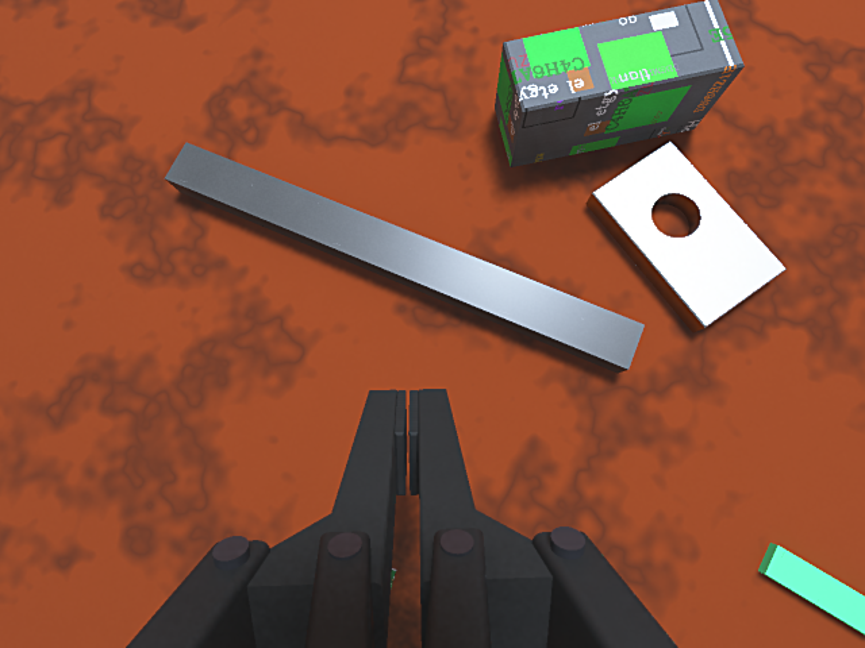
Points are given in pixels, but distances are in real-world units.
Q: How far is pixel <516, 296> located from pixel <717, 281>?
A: 2.8 inches
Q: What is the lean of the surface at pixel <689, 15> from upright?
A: 90°
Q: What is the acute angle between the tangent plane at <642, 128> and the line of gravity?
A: 0°
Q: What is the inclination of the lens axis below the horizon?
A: 77°
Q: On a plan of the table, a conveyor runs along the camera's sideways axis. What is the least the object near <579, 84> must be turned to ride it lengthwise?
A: 12°
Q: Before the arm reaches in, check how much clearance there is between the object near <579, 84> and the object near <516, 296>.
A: 1.7 inches
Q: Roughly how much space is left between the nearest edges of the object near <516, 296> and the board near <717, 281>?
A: 0.7 inches
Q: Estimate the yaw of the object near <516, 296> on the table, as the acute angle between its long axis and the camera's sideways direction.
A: 24°
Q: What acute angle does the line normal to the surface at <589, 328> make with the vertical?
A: 0°
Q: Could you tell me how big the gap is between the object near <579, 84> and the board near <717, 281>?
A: 0.3 inches
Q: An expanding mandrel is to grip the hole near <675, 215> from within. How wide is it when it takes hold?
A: 0.7 inches
